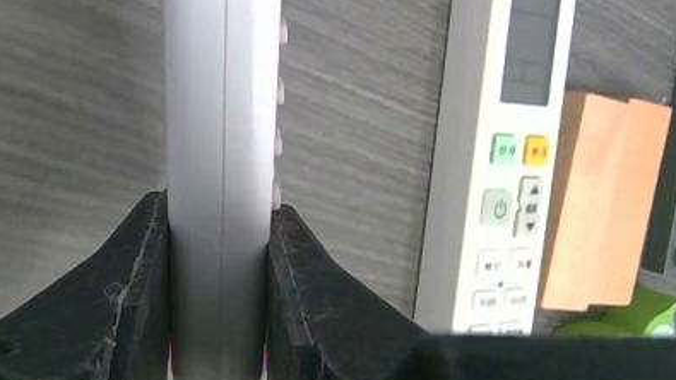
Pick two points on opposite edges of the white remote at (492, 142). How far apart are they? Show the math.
Actual span ≈ 3.7 cm
Endpoints: (437, 136), (554, 150)
Apparent span = √((554 − 437)² + (150 − 136)²) = 118 px
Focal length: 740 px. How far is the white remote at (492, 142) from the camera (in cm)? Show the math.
Distance from the camera = focal length × actual span / apparent span = 740 × 3.7 / 118 = 23.2 cm
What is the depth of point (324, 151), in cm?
22.0
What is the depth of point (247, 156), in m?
0.12
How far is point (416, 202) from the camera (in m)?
0.24
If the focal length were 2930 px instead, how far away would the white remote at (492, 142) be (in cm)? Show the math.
Distance from the camera = focal length × actual span / apparent span = 2930 × 3.7 / 118 = 91.9 cm
